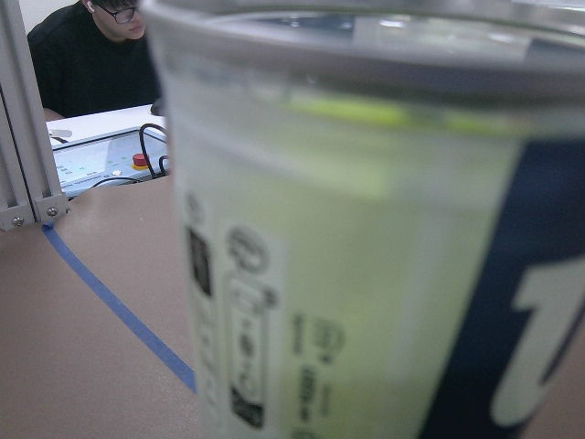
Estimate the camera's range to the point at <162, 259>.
Around 15.8 inches
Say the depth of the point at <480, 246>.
Around 6.7 inches
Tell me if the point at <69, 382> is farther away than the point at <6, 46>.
Nope
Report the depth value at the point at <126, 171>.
Around 29.1 inches
